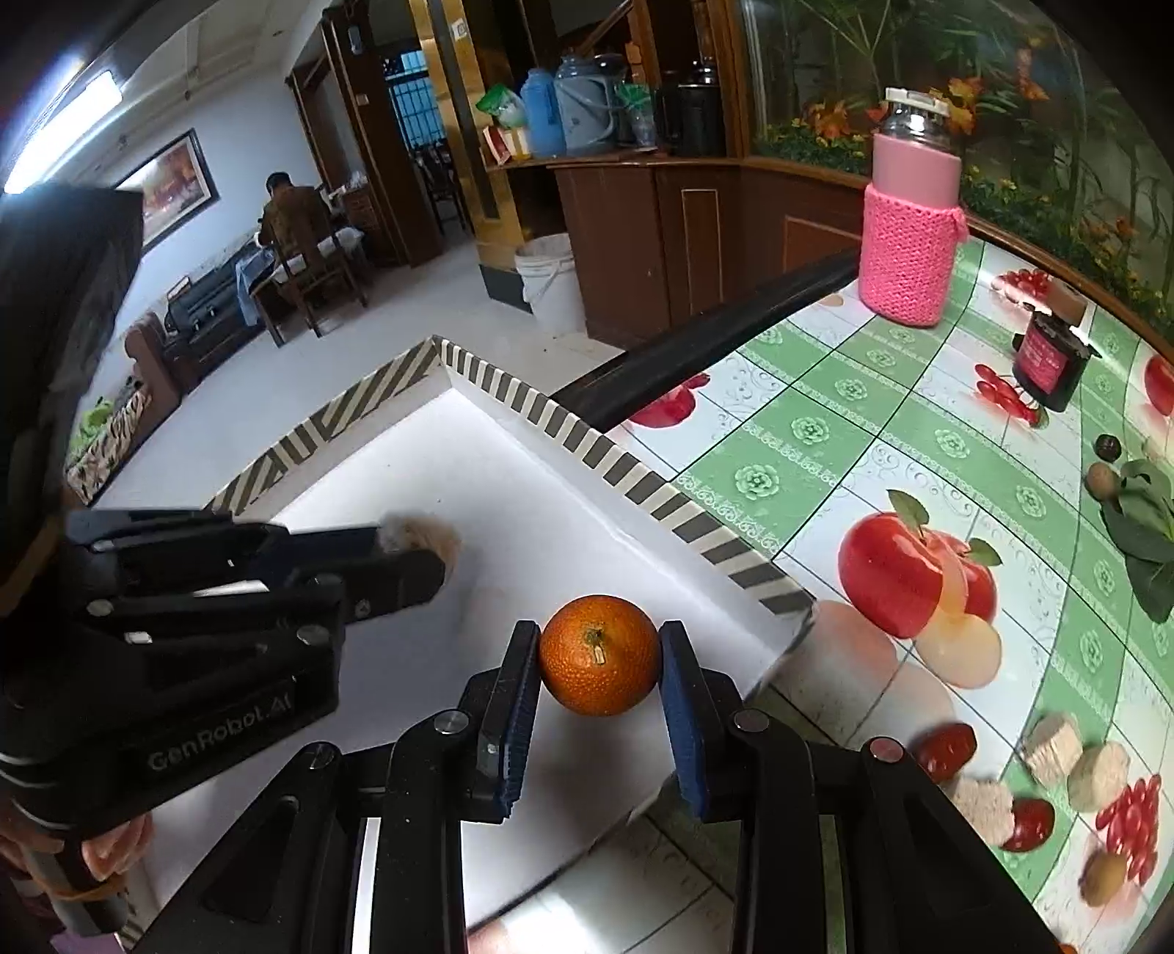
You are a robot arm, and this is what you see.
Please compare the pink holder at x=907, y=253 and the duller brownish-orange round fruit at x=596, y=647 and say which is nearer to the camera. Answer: duller brownish-orange round fruit
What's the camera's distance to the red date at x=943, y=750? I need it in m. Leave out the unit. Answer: 0.100
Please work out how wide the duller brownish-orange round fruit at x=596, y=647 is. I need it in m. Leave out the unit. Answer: 0.030
